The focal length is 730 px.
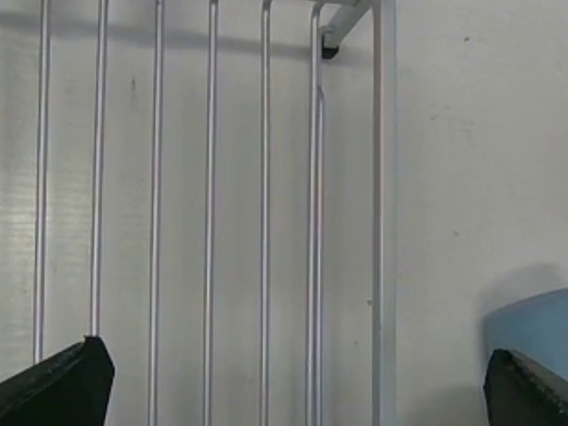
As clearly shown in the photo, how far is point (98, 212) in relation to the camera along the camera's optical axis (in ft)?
1.165

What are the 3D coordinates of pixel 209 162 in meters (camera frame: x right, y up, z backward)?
(-0.037, 0.025, -0.372)

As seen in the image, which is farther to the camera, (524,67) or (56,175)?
(524,67)

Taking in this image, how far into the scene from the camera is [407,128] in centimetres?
40.2

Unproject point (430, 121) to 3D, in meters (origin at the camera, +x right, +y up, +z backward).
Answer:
(0.082, 0.051, -0.406)

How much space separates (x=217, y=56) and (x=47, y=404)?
0.283 m

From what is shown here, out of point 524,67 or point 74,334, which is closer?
point 74,334

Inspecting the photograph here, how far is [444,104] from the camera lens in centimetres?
41.0

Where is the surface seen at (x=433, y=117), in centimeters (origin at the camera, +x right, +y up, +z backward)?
(8.4, 5.3, -40.7)

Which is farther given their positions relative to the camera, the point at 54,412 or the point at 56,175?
the point at 56,175

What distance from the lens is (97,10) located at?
1.210 feet

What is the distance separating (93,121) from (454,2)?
0.212 metres

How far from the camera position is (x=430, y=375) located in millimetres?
389

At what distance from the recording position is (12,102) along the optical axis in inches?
13.89

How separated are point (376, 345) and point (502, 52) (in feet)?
0.719

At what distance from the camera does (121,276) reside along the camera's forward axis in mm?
355

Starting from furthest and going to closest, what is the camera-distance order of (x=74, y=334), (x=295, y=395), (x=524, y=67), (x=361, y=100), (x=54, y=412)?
(x=524, y=67)
(x=361, y=100)
(x=295, y=395)
(x=74, y=334)
(x=54, y=412)

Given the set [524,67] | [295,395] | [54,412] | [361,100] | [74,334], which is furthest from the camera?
[524,67]

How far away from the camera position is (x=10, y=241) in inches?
13.56

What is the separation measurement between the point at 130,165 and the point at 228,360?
108 millimetres

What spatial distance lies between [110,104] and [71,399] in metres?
0.254

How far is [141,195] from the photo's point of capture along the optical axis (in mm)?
362

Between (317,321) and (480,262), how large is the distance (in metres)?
0.102
